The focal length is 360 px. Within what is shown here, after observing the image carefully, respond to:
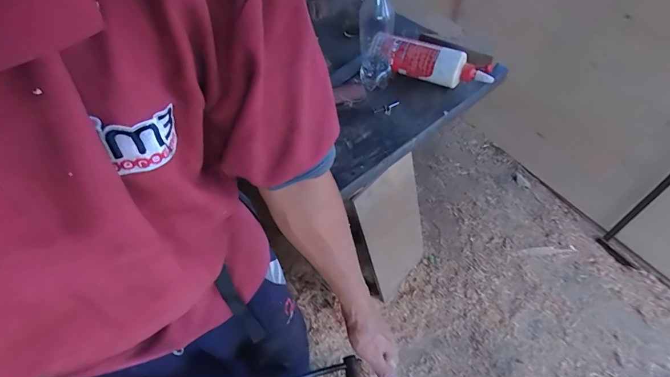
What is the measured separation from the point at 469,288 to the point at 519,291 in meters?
0.184

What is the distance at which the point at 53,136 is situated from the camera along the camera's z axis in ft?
0.581

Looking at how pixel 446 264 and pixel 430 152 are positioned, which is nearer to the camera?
pixel 446 264

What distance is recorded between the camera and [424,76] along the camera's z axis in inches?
27.76

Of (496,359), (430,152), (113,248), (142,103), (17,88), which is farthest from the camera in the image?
(430,152)

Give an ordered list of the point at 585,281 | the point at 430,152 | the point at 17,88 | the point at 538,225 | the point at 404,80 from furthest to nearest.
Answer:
1. the point at 430,152
2. the point at 538,225
3. the point at 585,281
4. the point at 404,80
5. the point at 17,88

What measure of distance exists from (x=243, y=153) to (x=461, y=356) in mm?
1196

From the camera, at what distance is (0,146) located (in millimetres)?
168

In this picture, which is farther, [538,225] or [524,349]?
[538,225]

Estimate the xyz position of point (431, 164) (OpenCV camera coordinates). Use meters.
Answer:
(0.477, -0.115, 1.748)

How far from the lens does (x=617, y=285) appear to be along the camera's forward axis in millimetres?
1286

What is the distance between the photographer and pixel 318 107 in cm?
33.4

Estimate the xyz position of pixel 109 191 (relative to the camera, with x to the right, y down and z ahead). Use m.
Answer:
(-0.130, 0.002, 0.210)

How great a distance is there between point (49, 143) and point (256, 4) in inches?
5.42

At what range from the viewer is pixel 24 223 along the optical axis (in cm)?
19.4

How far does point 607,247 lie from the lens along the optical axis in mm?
1375

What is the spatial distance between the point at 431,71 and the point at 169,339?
63.5cm

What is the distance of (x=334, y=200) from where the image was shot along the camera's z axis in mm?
415

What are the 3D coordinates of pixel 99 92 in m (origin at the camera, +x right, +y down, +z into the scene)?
(-0.123, -0.050, 0.192)

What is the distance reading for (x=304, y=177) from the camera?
1.247ft

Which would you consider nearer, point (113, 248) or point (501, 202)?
point (113, 248)

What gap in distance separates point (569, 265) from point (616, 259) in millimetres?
183

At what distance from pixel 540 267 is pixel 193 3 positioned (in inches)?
59.09
